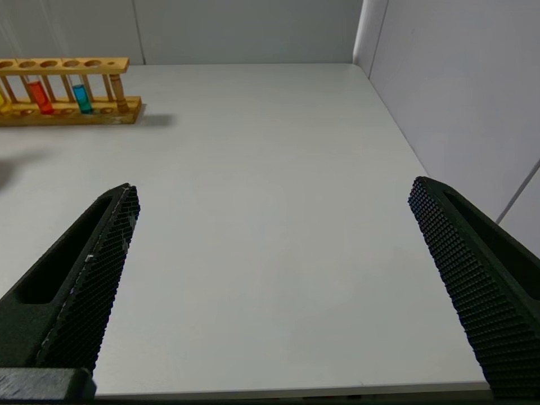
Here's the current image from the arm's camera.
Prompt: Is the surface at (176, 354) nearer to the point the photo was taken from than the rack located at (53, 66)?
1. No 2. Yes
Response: 2. Yes

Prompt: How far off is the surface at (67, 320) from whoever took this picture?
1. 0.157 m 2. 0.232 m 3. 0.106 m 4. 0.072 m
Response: 4. 0.072 m

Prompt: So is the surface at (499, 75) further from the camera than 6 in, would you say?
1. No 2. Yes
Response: 2. Yes

